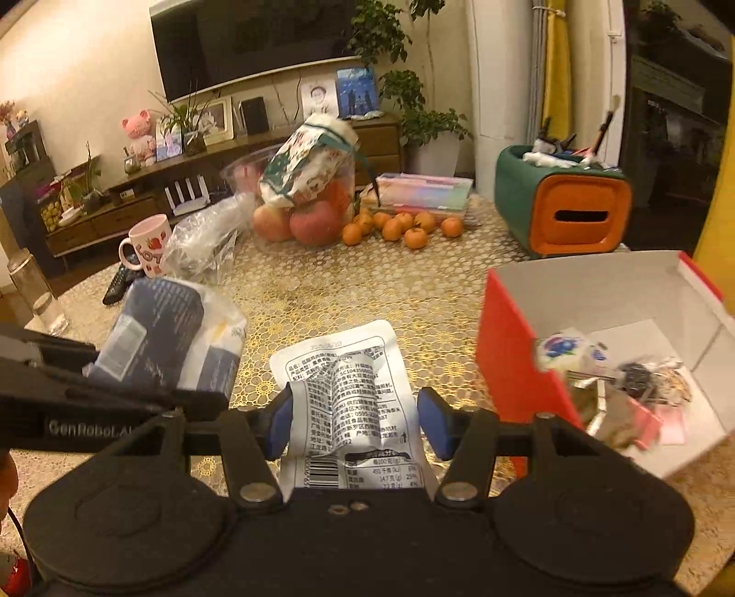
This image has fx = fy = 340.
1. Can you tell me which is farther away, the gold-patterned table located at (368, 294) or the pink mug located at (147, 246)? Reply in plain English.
Farther: the pink mug
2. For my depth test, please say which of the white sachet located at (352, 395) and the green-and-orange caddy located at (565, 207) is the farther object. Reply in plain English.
The farther one is the green-and-orange caddy.
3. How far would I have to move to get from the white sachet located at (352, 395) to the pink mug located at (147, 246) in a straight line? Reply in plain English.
approx 55.0 cm
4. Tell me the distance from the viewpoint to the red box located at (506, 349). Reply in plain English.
Somewhere near 25.3 cm.
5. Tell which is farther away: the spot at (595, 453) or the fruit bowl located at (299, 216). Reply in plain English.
The fruit bowl located at (299, 216).
